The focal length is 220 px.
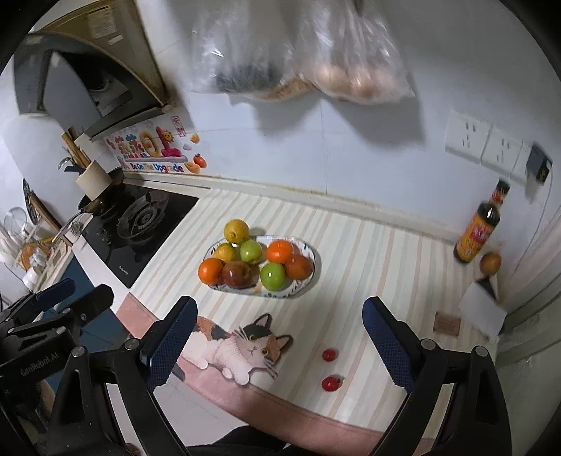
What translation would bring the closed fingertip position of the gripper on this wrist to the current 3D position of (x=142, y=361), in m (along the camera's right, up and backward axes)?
(-0.054, -0.011, 0.068)

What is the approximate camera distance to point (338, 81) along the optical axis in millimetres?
234

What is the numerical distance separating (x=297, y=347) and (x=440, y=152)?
19.33 inches

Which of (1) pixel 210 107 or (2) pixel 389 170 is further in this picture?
(1) pixel 210 107

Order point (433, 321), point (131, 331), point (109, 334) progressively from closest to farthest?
1. point (433, 321)
2. point (131, 331)
3. point (109, 334)

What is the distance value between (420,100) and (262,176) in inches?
18.94

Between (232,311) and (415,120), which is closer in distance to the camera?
(415,120)

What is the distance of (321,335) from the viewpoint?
1.305 feet

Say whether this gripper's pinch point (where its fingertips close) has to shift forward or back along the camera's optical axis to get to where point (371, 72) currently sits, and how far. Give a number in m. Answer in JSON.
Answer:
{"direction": "forward", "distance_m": 0.084}

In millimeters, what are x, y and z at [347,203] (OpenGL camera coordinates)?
(181, 92, -552)

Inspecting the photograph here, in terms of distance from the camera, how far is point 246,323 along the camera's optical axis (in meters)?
0.442

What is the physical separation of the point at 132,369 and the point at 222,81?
0.398 meters

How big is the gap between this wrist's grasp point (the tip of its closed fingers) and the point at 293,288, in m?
0.339

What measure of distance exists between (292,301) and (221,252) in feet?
0.649

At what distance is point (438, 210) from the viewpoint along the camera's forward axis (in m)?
0.427

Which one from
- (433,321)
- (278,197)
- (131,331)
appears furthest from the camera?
(278,197)

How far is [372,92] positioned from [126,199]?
3.589 ft

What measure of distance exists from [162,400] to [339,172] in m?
1.549

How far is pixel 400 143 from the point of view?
1.189 feet

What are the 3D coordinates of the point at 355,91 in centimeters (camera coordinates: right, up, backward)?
(10.7, 20.8, -24.1)

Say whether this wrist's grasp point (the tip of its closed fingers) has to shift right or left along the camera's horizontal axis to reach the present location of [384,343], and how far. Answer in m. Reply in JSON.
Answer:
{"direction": "right", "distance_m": 0.047}

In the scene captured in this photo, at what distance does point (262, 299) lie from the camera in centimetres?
47.2

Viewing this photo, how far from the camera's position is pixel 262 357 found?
388mm

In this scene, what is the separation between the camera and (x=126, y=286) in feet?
1.809

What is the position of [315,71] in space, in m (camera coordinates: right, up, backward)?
(0.054, 0.249, -0.249)

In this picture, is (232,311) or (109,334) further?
(109,334)

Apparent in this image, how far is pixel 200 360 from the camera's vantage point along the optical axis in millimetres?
398
